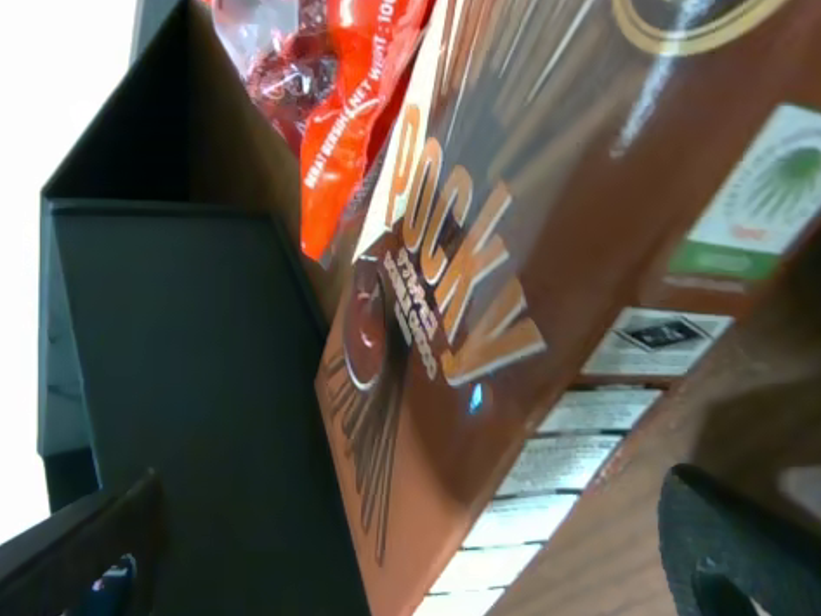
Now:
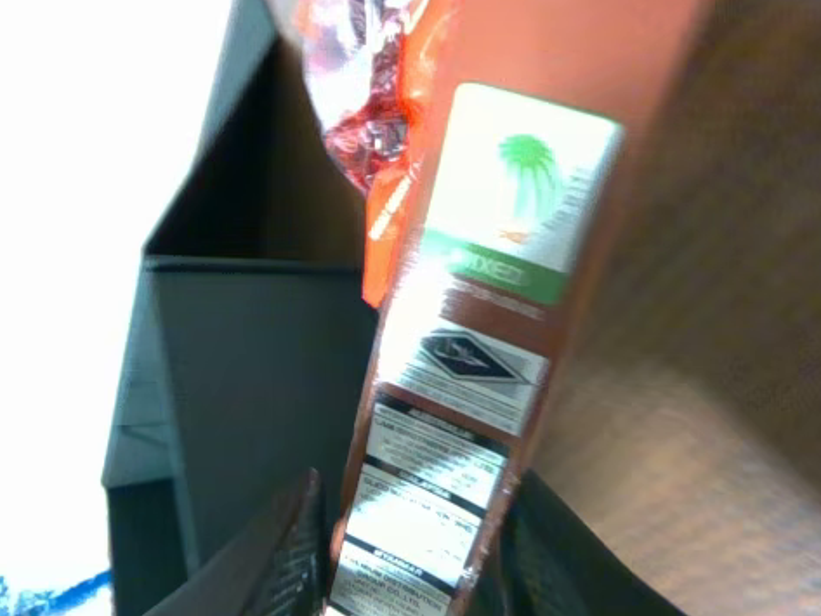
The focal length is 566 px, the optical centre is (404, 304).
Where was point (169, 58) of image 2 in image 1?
[86, 28]
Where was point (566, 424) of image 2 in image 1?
hidden
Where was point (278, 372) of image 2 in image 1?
[184, 305]
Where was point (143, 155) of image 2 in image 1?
[68, 131]
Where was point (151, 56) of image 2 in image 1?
[67, 27]
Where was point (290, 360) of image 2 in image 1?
[196, 294]
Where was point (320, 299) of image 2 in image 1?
[228, 240]
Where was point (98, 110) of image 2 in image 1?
[15, 85]
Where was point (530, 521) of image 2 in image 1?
on the gripper
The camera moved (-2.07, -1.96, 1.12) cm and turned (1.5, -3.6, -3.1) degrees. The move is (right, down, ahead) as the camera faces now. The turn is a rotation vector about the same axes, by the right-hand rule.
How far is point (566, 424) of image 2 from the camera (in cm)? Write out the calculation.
In image 1: hidden, so can't triangulate
Estimated depth ≈ 13.8 cm
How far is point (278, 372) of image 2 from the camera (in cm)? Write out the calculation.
In image 1: (184, 305)
Lens distortion: small
With the camera's turn undone = (184, 305) rotated by (-1.5, 3.6, 3.1) degrees = (224, 309)
Disparity in y = 309 - 372 = -63 px
Pixels from centre = 309 - 304 = 5 px
Depth = (focal length × move down - pixels from centre × move ahead) / disparity = (566 × (-1.96) - 5 × 1.12) / (-63) = (-1109.36 - 5.6) / (-63) = -1114.96 / (-63) = 17.7 cm
